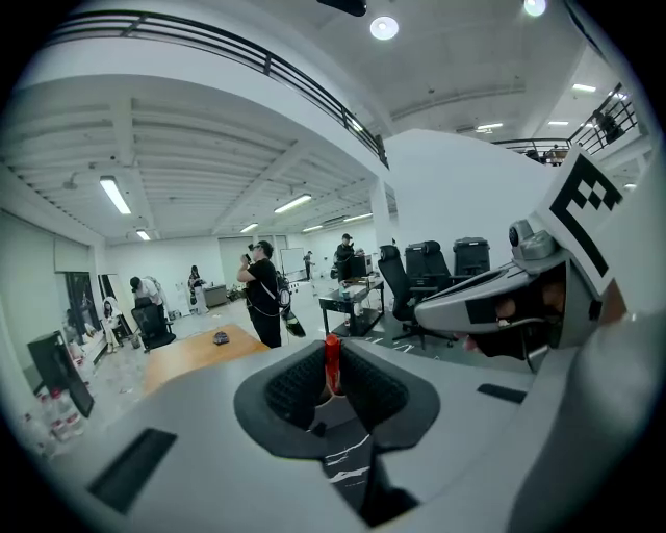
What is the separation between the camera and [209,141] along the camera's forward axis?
135.0 cm

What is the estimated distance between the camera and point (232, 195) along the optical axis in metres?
3.037

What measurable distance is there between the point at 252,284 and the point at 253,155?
6.308ft

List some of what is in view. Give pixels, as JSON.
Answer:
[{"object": "red pen", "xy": [333, 364]}]

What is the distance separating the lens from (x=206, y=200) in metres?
2.877

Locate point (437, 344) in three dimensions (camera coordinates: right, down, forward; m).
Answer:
(1.228, 0.933, 1.557)

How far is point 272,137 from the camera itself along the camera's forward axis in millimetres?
1665

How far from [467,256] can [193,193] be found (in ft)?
17.316

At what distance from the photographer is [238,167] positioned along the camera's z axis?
2.124 meters

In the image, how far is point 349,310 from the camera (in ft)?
6.318

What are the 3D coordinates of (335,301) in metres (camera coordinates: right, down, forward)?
(0.026, 0.472, 2.023)

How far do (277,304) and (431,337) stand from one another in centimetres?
188.6

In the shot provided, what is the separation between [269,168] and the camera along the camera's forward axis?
229.2 cm

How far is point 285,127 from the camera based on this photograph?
129.4 centimetres
